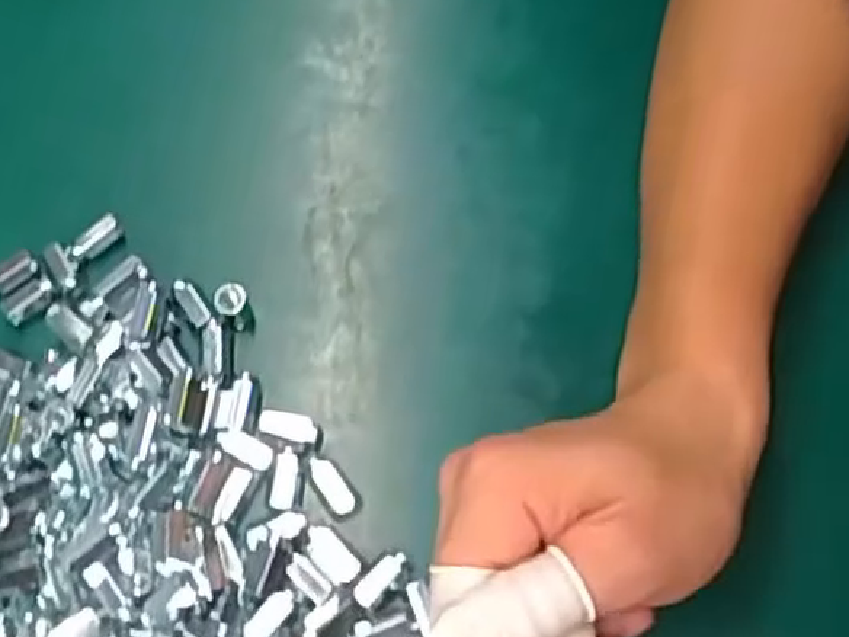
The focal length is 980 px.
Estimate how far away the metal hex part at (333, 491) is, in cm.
34.9
